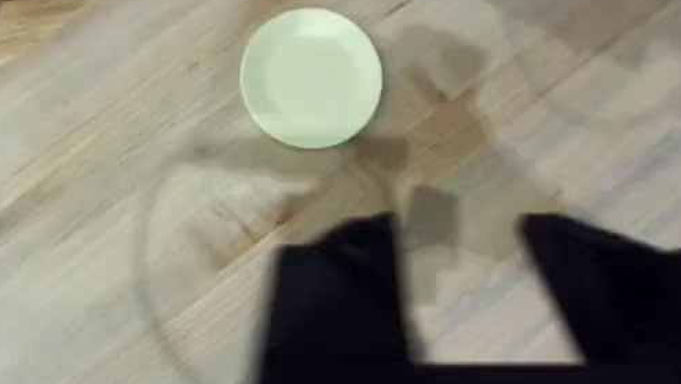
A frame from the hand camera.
1. Give me the direct distance from the spot at pixel (127, 198) to the spot at pixel (447, 339). In metres, please. Answer in a sentence.
That's roughly 0.286 m.
2. What depth does the camera see the spot at pixel (451, 291) at? In metres, please. Tell me briefly.
0.423 m from the camera.
3. How far is the spot at pixel (32, 146) from the spot at pixel (127, 358)? In metres, please. Answer in a sentence.
That's roughly 0.181 m.
4. Estimate how far the spot at pixel (451, 291) lies from the spot at pixel (260, 300) in the physical scene. In metres, please. Tell me briefly.
approx 0.160 m
5. What's the depth of the spot at pixel (447, 339) in this frame? In metres, please. Tell me briefly.
Depth: 0.422 m.
